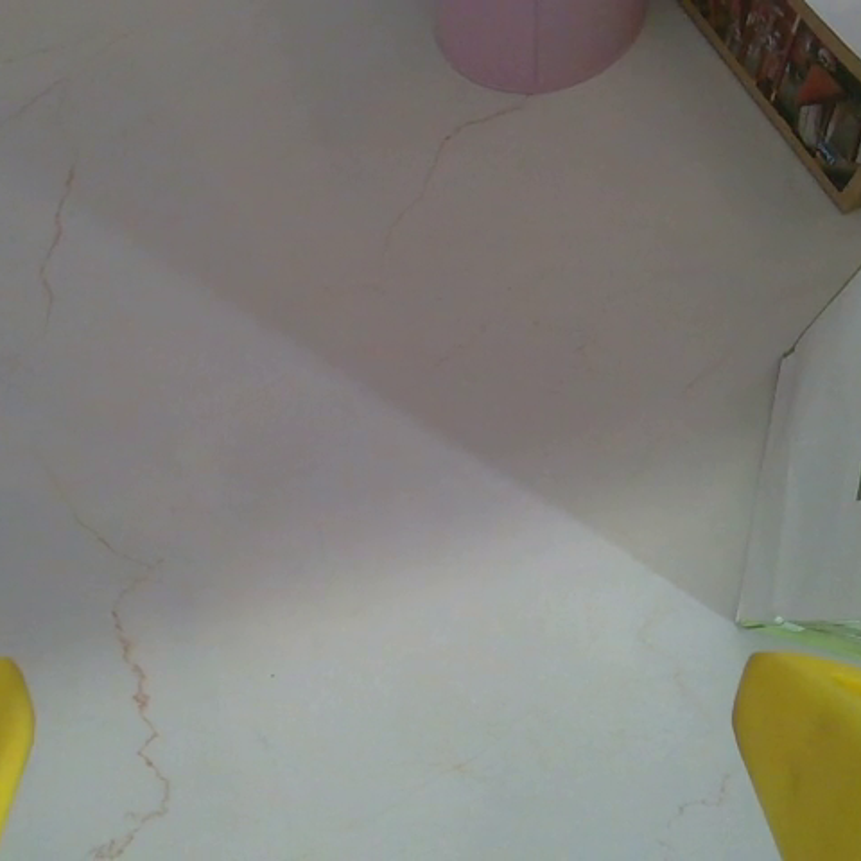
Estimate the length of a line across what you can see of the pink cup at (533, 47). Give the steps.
Actual span ≈ 8.9 cm
Endpoints: (442, 47), (628, 47)
Span in the image = 628 - 442 = 186 px
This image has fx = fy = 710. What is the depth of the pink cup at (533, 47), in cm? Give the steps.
Distance = focal length * actual span / span in the image = 710 * 8.9 / 186 = 34.0 cm
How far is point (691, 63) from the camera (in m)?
0.330
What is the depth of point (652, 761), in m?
0.249
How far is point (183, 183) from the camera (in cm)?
37.1
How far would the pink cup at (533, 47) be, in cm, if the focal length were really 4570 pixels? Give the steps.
Distance = focal length * actual span / span in the image = 4570 * 8.9 / 186 = 218.7 cm
